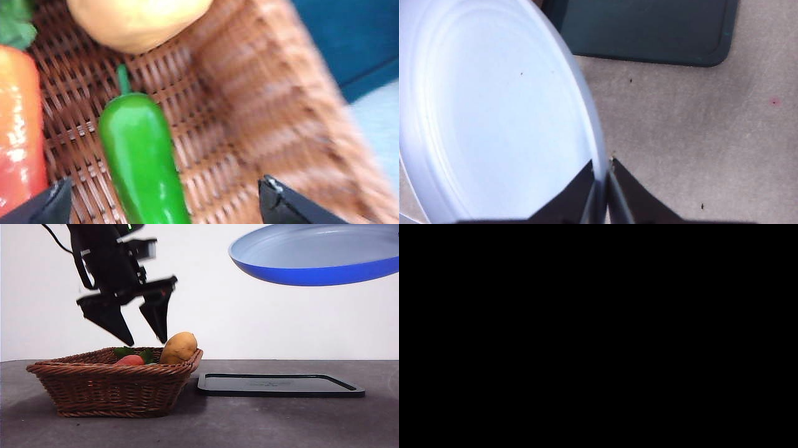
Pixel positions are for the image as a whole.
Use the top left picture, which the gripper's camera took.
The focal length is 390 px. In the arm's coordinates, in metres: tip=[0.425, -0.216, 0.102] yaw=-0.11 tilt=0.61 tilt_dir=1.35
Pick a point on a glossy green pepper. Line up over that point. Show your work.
Glossy green pepper: pixel (148, 197)
Spot straight below the gripper: (159, 195)
Offset right in the image ≈ -0.004 m
Offset up in the image ≈ -0.001 m
Image right, in the arm's axes = (cos(yaw), sin(yaw)) = (cos(-0.11), sin(-0.11)) = (0.994, -0.110)
Image up, in the arm's axes = (-sin(yaw), cos(yaw)) = (0.110, 0.994)
Move = offset right × image right + offset up × image up = -0.004 × (0.994, -0.110) + (-0.001) × (0.110, 0.994) = (-0.004, -0.001) m
Target = tip + move = (0.425, -0.216) + (-0.004, -0.001) = (0.421, -0.217) m
Distance to move = √((-0.004)² + (-0.001)²) = 0.004 m
Lined up before the move (within 0.02 m)? 0.004 < 0.02, so yes
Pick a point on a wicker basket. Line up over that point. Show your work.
Wicker basket: pixel (265, 92)
Spot straight below the gripper: (159, 195)
Offset right in the image ≈ 0.051 m
Offset up in the image ≈ 0.047 m
Image right, in the arm's axes = (cos(yaw), sin(yaw)) = (cos(-0.11), sin(-0.11)) = (0.994, -0.110)
Image up, in the arm's axes = (-sin(yaw), cos(yaw)) = (0.110, 0.994)
Move = offset right × image right + offset up × image up = 0.051 × (0.994, -0.110) + 0.047 × (0.110, 0.994) = (0.056, 0.041) m
Target = tip + move = (0.425, -0.216) + (0.056, 0.041) = (0.481, -0.175) m
Distance to move = √(0.056² + 0.041²) = 0.069 m
Lined up before the move (within 0.02 m)? 0.069 ≥ 0.02, so no
